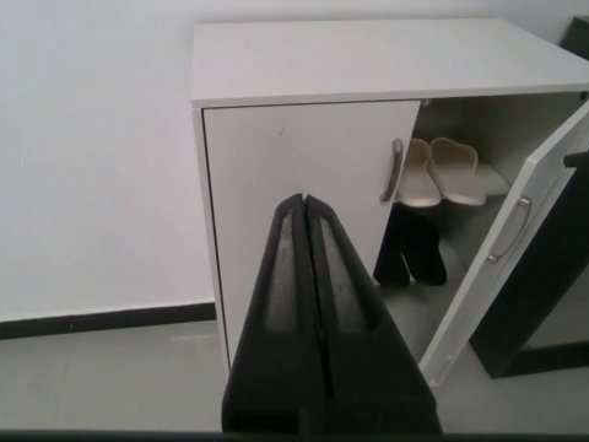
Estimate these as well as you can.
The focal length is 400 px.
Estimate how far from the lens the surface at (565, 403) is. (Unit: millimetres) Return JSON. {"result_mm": 1079}
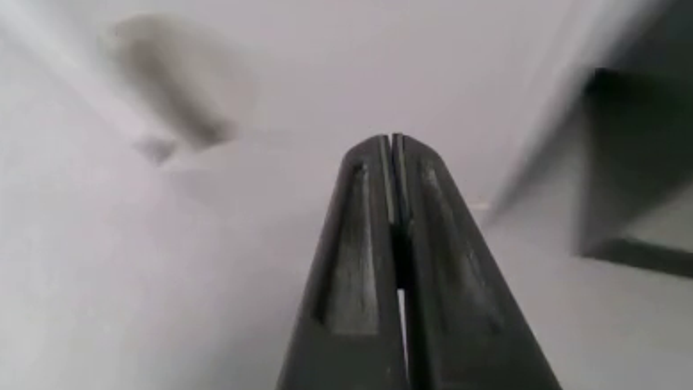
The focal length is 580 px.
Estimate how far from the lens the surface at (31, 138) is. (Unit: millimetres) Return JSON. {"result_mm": 1096}
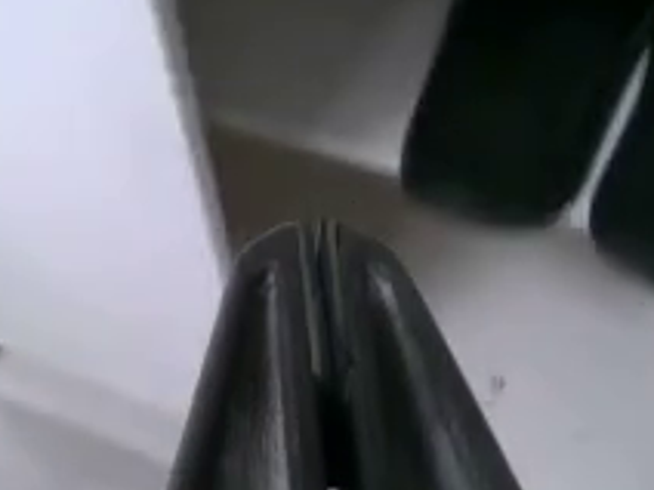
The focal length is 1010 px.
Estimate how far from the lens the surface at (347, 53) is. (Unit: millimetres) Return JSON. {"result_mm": 484}
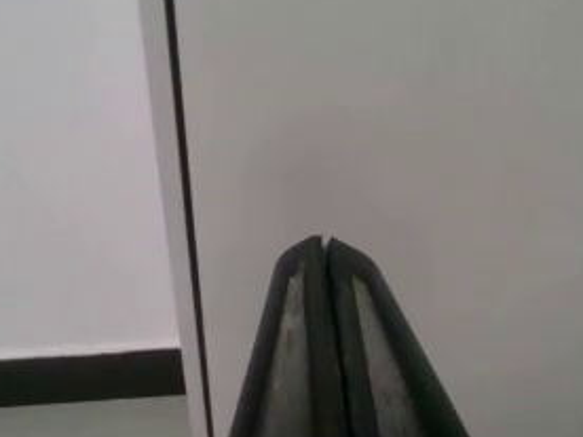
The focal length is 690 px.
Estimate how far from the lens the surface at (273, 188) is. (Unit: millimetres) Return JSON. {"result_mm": 307}
